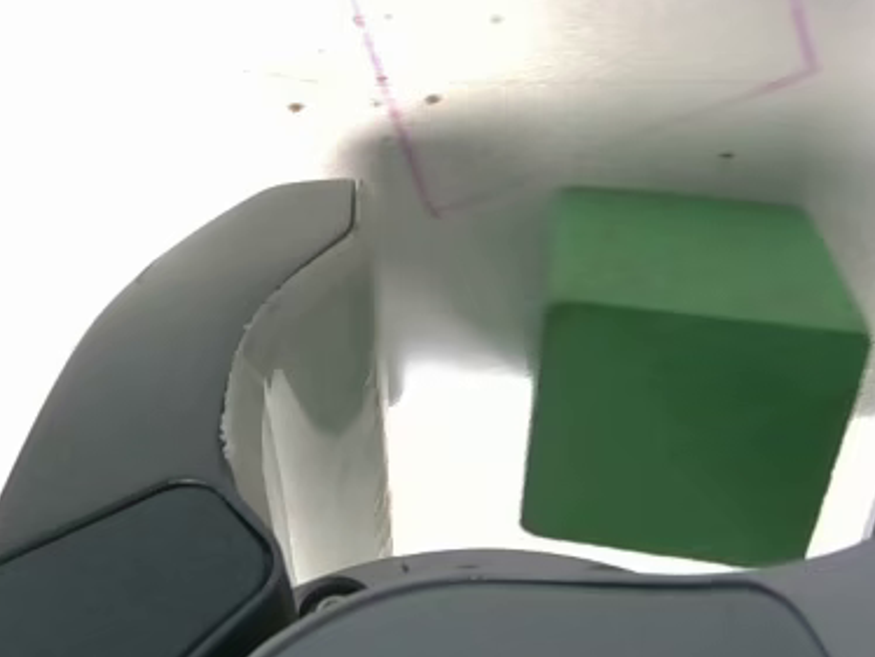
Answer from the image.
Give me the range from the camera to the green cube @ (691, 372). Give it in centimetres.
It's 11.7cm away.
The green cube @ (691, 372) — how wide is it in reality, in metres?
Just about 0.040m.
